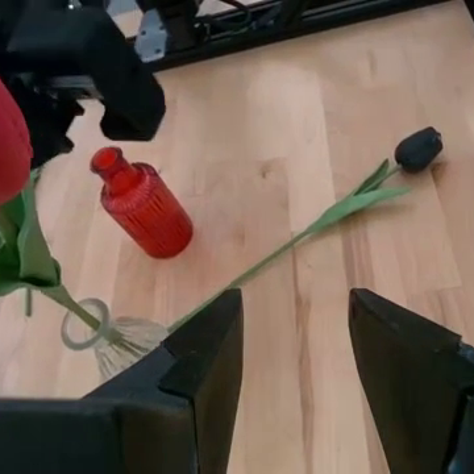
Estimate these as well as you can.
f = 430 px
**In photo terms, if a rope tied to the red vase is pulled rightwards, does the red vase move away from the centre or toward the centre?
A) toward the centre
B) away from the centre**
A) toward the centre

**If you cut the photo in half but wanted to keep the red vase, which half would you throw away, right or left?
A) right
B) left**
A) right

